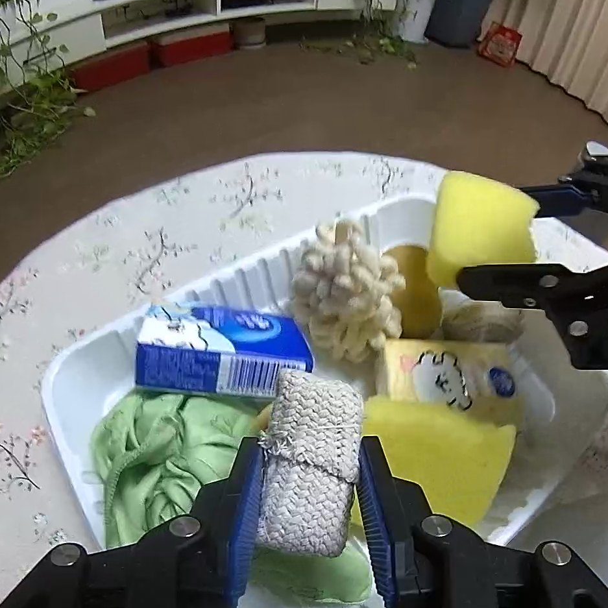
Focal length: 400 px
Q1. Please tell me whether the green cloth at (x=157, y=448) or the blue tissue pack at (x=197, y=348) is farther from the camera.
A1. the blue tissue pack

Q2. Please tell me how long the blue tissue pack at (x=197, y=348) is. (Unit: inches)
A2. 2.9 in

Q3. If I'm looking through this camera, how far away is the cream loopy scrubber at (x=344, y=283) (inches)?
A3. 7.1 in

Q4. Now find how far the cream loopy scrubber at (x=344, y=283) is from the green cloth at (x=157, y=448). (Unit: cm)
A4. 10.7 cm

